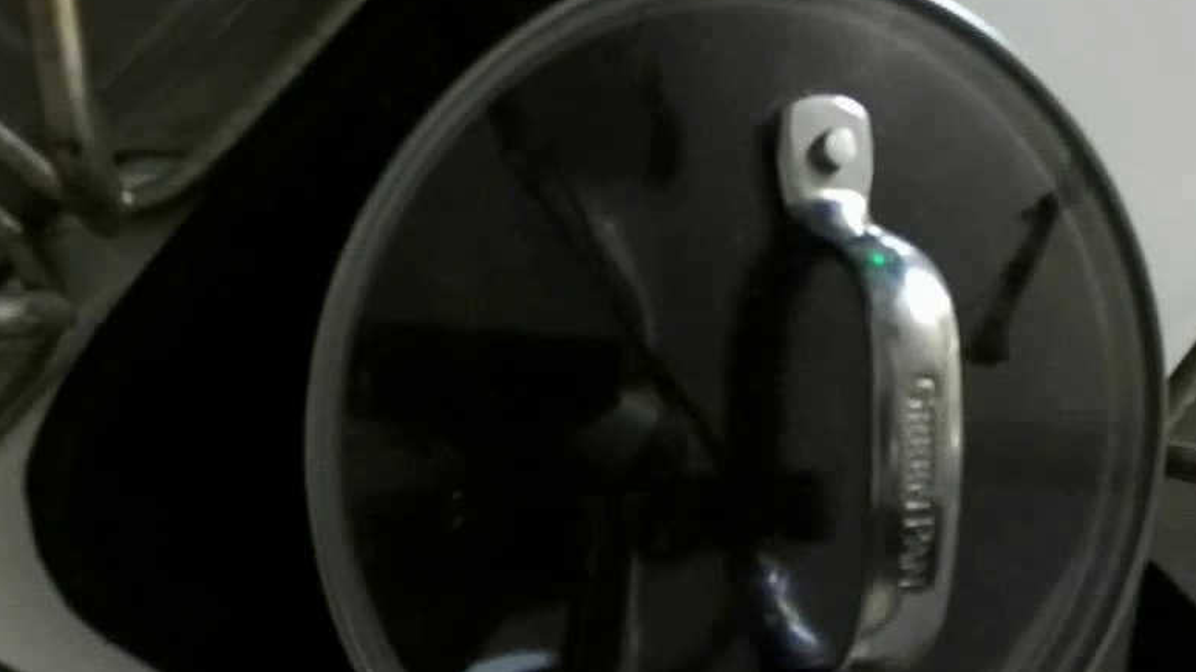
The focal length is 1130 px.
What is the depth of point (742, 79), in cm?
18.1
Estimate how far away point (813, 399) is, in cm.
19.0
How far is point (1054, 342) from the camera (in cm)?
22.0
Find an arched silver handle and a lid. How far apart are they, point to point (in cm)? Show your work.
Arched silver handle: pixel (824, 125), depth ≈ 18.5 cm
Lid: pixel (632, 493), depth ≈ 18.5 cm
Gap in the image plane ≈ 6.8 cm
Depth gap = 18.5 − 18.5 = 0.0 cm
Straight-line distance = √(gap in the image plane² + depth gap²) = √(6.8² + 0.0²) = 6.8 cm
